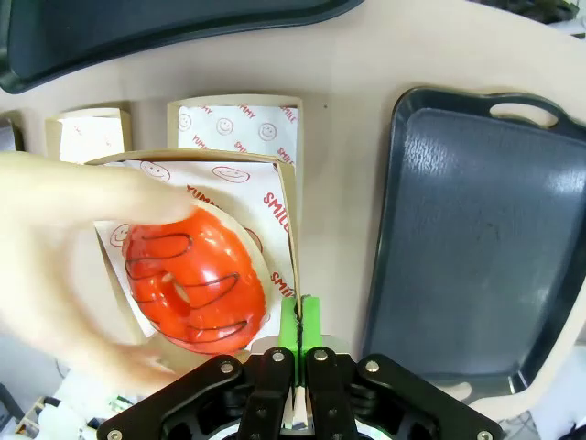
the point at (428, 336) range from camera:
38.1 centimeters.
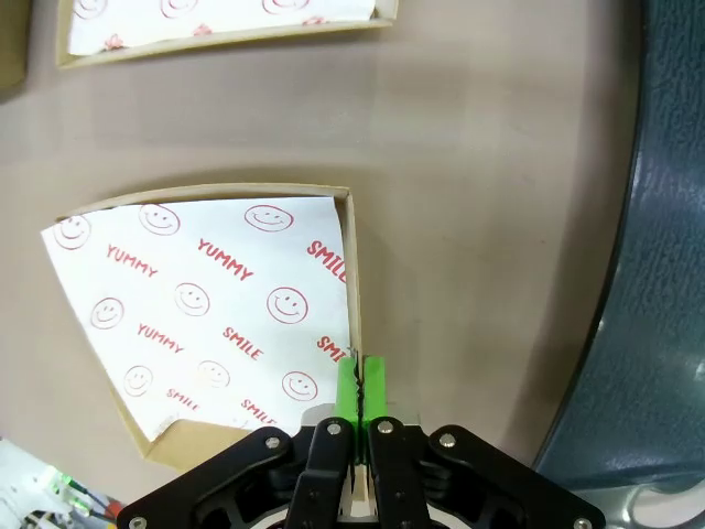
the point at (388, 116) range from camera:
13.6 centimeters.
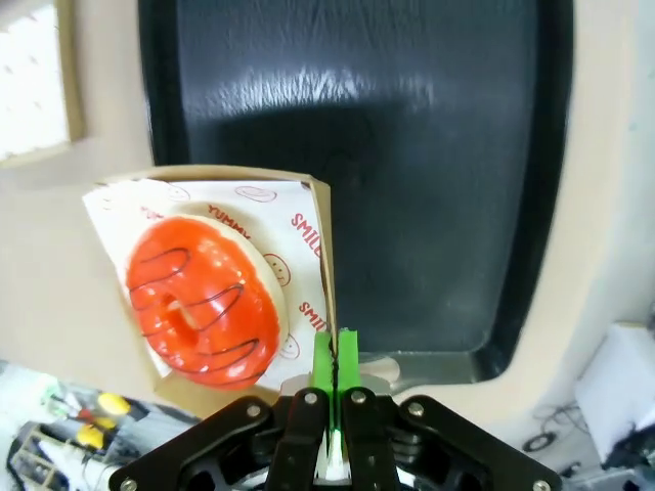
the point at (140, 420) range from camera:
70.5 centimeters.
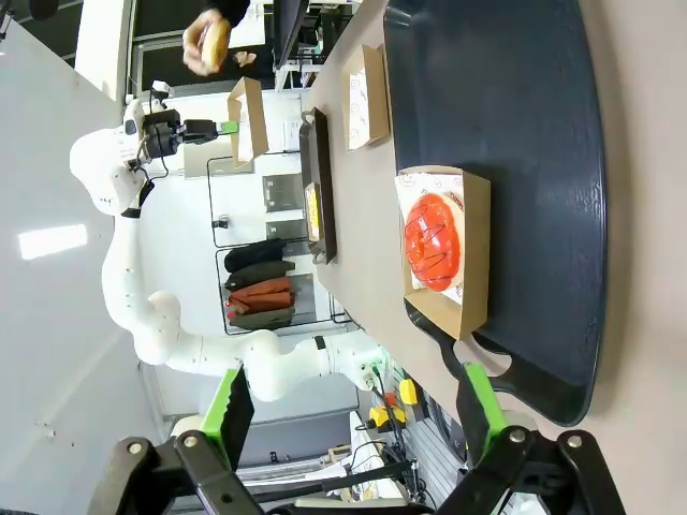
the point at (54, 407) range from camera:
192.8 centimeters.
